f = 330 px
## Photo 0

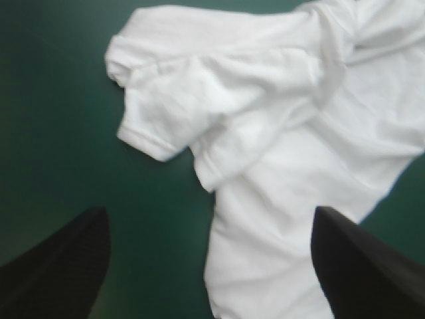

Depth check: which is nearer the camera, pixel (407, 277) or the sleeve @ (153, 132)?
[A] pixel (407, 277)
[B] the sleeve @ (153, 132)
A
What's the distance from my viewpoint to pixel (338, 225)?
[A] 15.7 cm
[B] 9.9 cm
B
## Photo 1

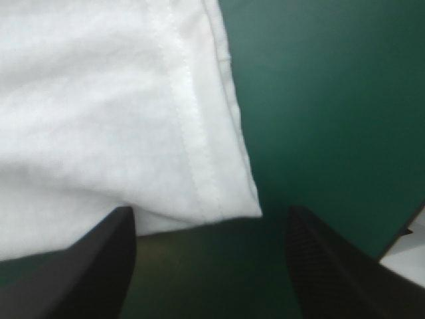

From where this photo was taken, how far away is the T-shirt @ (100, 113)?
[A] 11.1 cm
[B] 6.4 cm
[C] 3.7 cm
A
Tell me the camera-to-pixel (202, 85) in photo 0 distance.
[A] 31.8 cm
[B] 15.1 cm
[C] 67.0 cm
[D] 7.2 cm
A
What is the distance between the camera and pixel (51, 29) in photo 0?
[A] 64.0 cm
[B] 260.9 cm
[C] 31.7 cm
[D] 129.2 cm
C
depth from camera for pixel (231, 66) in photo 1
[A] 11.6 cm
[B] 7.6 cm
A
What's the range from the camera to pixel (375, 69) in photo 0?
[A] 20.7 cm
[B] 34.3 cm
B
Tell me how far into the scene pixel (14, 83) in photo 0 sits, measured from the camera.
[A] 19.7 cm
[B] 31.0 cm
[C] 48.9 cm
B
